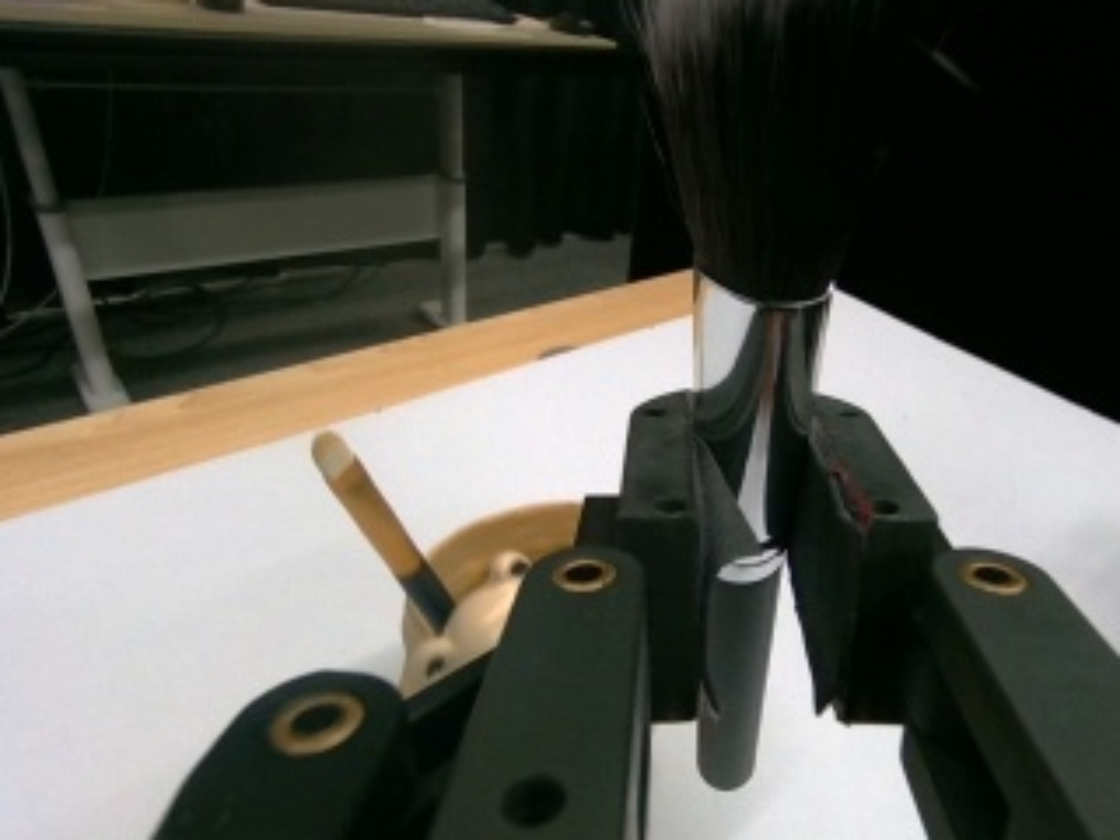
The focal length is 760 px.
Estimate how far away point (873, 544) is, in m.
0.074
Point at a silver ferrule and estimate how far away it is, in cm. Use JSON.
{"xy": [757, 341], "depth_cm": 8.3}
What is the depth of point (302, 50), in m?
0.945
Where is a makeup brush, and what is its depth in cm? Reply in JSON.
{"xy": [337, 460], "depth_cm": 14.1}
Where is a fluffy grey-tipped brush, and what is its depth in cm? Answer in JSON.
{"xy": [768, 68], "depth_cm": 6.5}
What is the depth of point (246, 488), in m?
0.341
